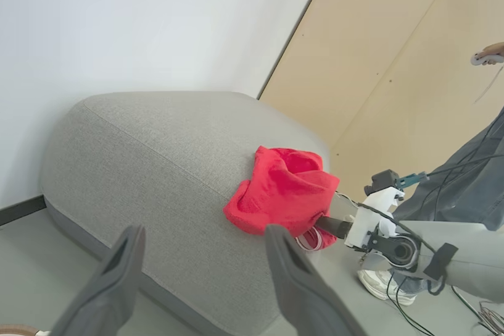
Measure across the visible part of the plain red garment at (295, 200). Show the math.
True span ≈ 13.1 cm
Endpoints: (252, 176), (321, 216)
Apparent span = √((321 − 252)² + (216 − 176)²) = 80 px
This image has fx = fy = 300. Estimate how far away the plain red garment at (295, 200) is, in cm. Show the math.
Distance from the camera = focal length × true span ÷ apparent span = 300 × 13.1 ÷ 80 = 49.1 cm
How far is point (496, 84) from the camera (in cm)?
143.5
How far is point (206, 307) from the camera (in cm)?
53.1
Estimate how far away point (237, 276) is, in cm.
49.4
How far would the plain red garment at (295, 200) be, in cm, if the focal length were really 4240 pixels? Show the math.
Distance from the camera = focal length × true span ÷ apparent span = 4240 × 13.1 ÷ 80 = 694.3 cm
